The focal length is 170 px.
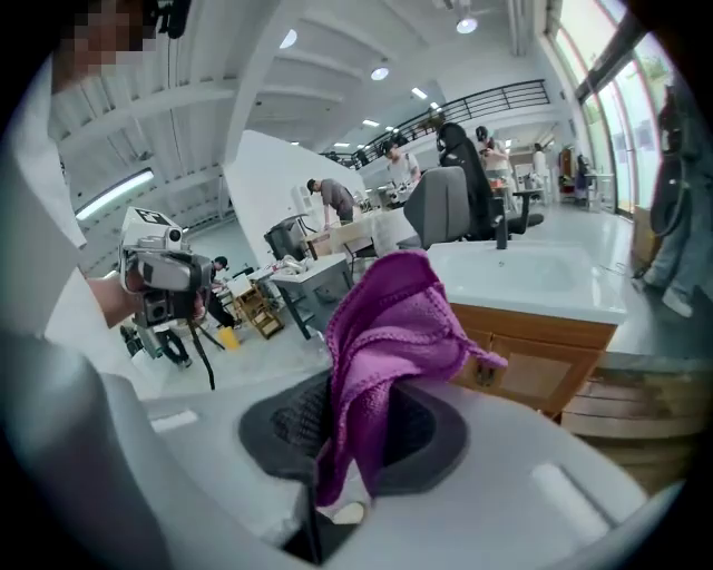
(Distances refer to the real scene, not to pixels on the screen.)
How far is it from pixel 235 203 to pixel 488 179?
3.23 metres

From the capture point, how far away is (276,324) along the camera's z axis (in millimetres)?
2162

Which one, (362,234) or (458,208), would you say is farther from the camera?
(362,234)

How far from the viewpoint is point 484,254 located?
1.894 ft

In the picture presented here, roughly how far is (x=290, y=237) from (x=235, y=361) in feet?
6.29

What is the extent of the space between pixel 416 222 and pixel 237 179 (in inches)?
120.19

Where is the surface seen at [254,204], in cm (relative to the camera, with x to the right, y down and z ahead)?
(-185.9, -142.4, 257.3)

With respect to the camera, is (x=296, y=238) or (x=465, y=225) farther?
(x=296, y=238)

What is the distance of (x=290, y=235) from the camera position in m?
2.44

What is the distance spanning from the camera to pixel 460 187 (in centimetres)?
81.4

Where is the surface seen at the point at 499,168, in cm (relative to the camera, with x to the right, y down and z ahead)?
(197.7, -161.3, 166.2)

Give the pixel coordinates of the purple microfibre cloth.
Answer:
[390,324]

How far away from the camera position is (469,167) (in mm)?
823

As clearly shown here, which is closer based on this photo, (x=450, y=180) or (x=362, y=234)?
(x=450, y=180)

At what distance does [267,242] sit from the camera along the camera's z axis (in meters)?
2.72

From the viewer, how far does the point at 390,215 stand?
1.37 metres

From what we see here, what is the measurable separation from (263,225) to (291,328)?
1.96 meters

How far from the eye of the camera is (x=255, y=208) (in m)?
2.59
